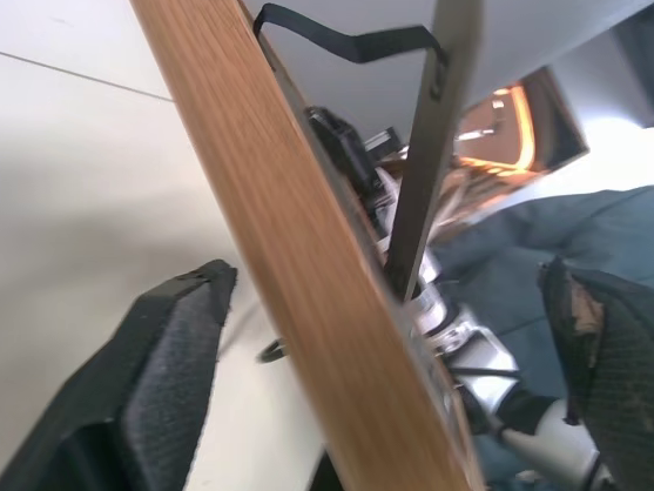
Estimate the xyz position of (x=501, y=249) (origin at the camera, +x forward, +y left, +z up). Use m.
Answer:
(0.897, -0.344, -0.008)

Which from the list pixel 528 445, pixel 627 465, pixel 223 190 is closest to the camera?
pixel 627 465

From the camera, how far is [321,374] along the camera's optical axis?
87 millimetres

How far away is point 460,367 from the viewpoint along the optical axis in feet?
1.26

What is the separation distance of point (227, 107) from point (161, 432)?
7.0 cm

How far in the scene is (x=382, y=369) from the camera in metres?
0.09

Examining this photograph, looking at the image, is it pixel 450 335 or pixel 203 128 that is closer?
pixel 203 128

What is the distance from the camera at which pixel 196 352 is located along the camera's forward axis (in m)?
0.08

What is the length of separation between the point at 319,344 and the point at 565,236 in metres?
0.92

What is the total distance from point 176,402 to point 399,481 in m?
0.04

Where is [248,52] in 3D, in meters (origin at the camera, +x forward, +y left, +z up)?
(0.109, 0.018, 0.046)

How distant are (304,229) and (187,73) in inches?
1.92

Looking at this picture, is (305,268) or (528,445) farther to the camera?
(528,445)

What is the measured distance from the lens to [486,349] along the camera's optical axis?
0.40 meters

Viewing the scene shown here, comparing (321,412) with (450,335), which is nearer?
(321,412)

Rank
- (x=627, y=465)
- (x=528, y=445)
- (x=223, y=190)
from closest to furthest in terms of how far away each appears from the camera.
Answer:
(x=627, y=465), (x=223, y=190), (x=528, y=445)

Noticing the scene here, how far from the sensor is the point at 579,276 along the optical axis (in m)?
0.08

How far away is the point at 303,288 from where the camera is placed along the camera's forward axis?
0.300 ft

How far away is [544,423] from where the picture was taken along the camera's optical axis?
1.169ft

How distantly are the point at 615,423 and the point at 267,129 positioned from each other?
0.09 m

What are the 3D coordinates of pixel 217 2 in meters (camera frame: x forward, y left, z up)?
(0.111, 0.026, 0.059)

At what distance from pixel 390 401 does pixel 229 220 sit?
0.05 meters

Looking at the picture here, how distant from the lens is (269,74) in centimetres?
10.5
